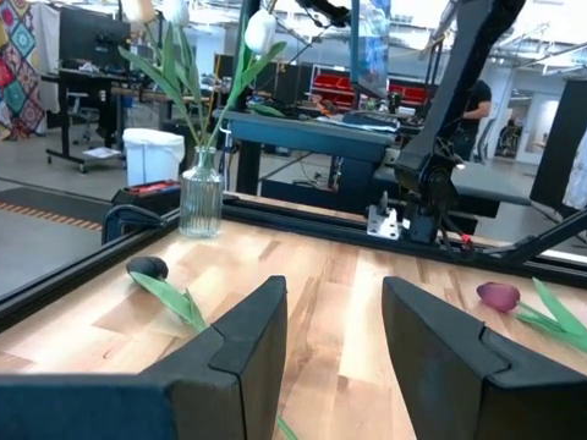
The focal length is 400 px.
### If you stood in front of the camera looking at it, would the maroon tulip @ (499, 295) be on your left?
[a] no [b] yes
[b] yes

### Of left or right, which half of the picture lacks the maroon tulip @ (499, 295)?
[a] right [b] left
[b] left

